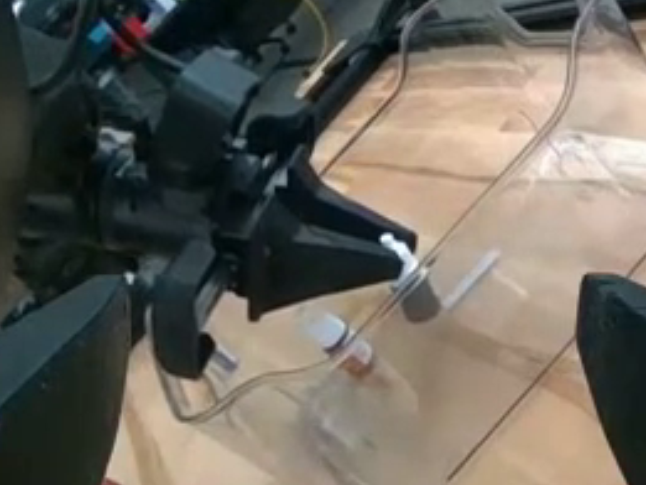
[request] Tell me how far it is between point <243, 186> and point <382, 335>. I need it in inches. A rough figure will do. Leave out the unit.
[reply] 5
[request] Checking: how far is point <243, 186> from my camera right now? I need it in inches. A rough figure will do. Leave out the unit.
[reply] 16
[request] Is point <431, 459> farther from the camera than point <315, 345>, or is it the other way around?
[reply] point <315, 345>
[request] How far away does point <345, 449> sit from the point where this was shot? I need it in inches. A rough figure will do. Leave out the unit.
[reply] 17
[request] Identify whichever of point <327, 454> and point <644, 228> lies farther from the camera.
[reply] point <327, 454>
